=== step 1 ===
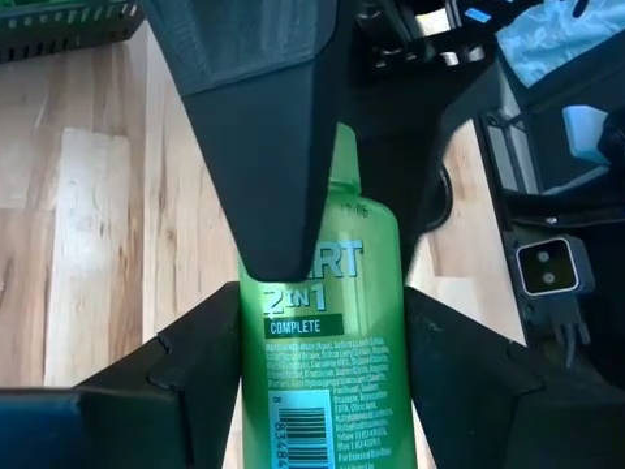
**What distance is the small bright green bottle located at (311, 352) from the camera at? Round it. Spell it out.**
nine centimetres

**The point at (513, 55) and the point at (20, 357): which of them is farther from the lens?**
the point at (513, 55)

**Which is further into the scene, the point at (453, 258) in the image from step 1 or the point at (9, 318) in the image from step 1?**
the point at (453, 258) in the image from step 1

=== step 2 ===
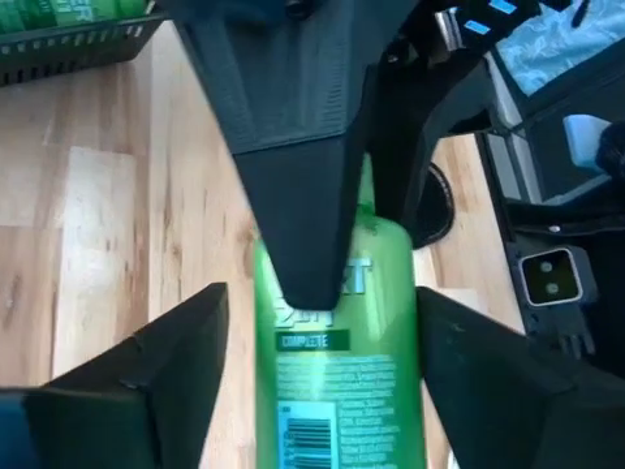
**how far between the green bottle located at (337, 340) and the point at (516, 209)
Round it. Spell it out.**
seventy-seven centimetres

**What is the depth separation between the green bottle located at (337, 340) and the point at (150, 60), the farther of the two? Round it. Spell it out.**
eighteen centimetres

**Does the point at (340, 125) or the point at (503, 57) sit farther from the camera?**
the point at (503, 57)

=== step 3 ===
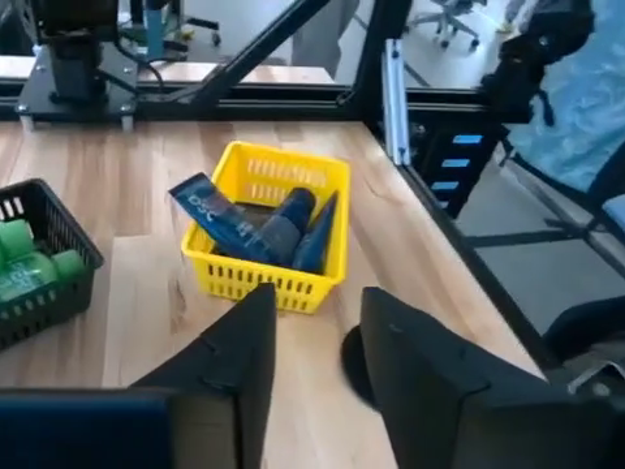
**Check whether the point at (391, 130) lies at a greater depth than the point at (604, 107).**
no

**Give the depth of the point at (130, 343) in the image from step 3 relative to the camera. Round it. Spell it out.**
twenty-eight centimetres

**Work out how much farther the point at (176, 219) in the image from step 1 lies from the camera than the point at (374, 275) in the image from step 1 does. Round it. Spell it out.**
fifteen centimetres

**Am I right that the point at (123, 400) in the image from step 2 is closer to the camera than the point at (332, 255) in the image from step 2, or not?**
yes

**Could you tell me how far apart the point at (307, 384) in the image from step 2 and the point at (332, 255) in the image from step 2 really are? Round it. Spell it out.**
three centimetres

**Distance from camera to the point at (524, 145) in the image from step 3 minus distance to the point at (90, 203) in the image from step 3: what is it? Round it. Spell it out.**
one hundred eighty-nine centimetres

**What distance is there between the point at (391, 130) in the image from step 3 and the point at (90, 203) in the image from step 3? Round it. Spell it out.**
thirty-six centimetres

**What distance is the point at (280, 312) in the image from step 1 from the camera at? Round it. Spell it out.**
nine centimetres

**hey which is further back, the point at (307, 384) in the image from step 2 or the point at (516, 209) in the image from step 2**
the point at (516, 209) in the image from step 2

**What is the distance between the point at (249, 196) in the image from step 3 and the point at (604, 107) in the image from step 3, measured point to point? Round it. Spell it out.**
two hundred eight centimetres

